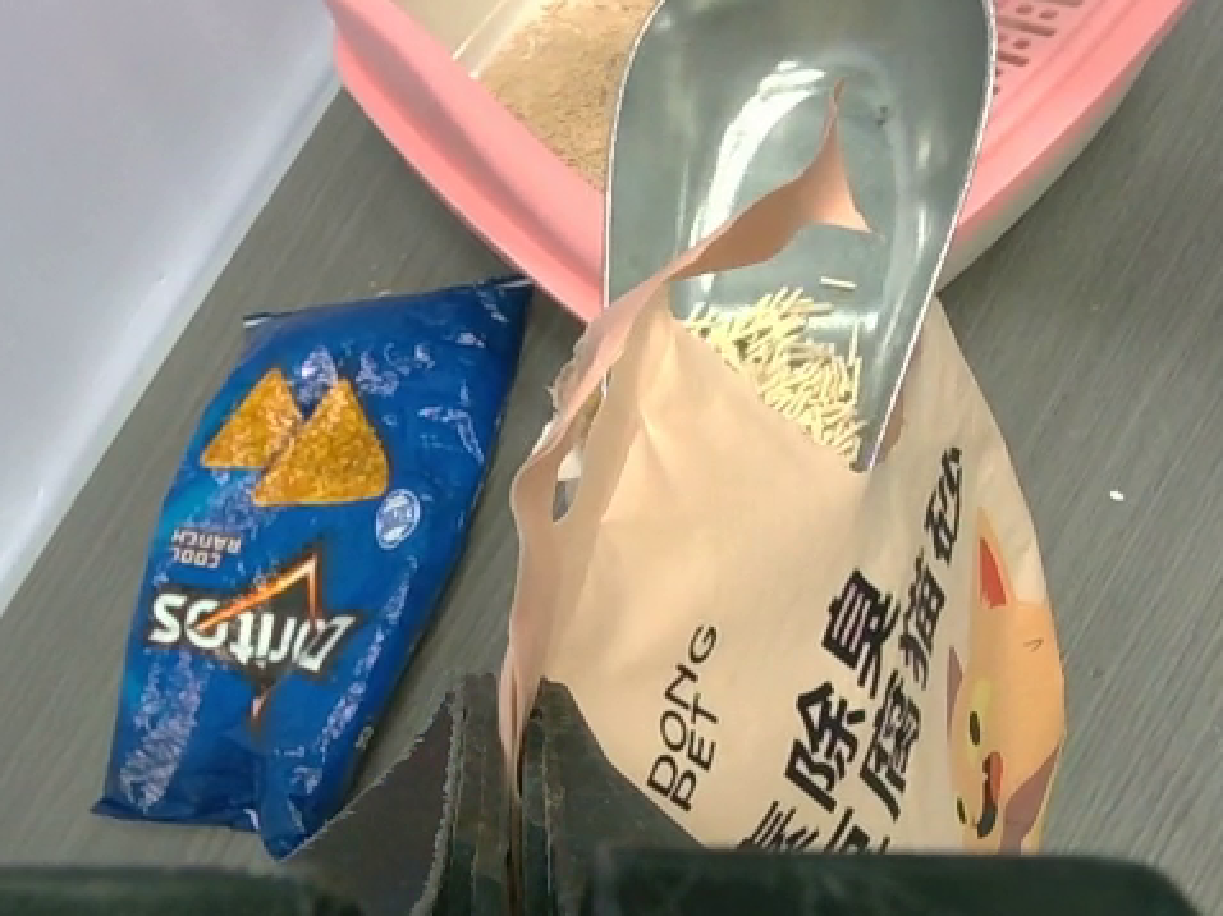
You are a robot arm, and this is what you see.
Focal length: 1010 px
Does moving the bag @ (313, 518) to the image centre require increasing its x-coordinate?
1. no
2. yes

2.

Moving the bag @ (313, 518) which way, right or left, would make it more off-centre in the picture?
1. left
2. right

1.

